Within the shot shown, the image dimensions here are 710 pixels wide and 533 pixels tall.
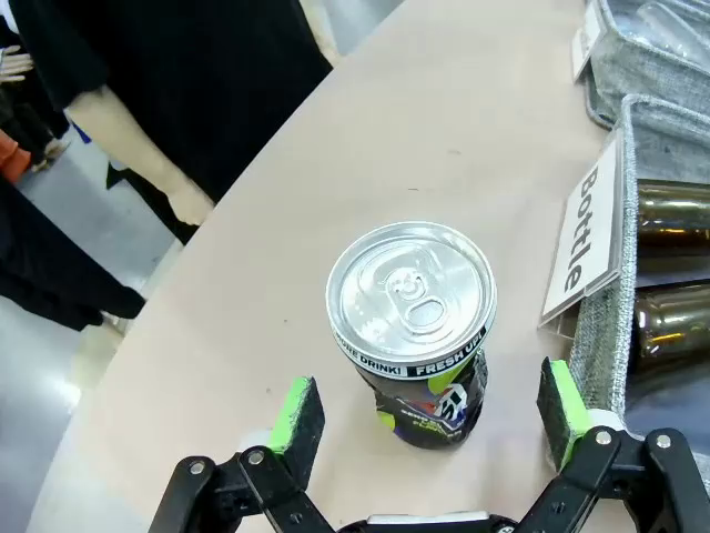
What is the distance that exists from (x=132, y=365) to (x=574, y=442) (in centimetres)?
30.8

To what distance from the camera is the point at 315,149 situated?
37.9 centimetres

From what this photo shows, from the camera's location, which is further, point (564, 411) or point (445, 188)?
point (445, 188)

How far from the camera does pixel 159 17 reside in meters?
0.418

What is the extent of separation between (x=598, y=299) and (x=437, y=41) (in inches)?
16.60

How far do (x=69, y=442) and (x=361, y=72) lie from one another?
1.628 ft

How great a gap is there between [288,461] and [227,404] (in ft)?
0.551

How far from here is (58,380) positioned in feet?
4.417

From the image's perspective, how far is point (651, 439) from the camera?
8.0cm

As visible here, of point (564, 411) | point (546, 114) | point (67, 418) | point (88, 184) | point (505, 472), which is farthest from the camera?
point (88, 184)

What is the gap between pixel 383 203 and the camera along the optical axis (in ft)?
1.062

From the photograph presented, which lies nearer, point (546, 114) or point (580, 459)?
point (580, 459)

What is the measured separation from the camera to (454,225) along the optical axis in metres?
0.298

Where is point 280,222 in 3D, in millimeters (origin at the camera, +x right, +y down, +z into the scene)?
(-63, -42, 334)

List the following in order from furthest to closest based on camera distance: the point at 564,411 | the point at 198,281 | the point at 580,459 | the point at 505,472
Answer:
1. the point at 198,281
2. the point at 505,472
3. the point at 564,411
4. the point at 580,459

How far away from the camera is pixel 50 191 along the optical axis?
2.247 meters

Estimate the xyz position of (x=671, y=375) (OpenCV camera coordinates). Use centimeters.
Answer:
(20.4, 6.6, 19.6)

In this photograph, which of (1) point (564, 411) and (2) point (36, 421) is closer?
(1) point (564, 411)

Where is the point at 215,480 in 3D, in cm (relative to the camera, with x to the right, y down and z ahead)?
(-3.7, 5.5, 9.3)

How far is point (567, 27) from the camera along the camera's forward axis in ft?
1.506

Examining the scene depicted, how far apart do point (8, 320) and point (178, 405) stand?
225.5 centimetres

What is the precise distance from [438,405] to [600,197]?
172 mm

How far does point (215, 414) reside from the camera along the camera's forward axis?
250 mm
